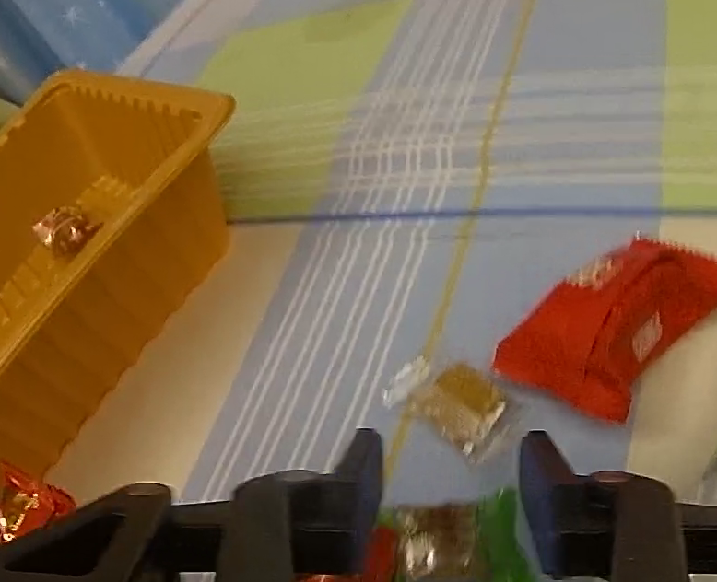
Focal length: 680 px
Question: Camera distance of the tray @ [19, 365]? Roughly is fine.
Answer: ~236 mm

Question: Give me the depth of the green-wrapped candy @ [452, 543]. Roughly is fine.
Answer: ~170 mm

Question: Is the distance from the camera to the red packet @ [610, 334] smaller than the distance from the camera to point [441, 191]? Answer yes or no.
Answer: Yes

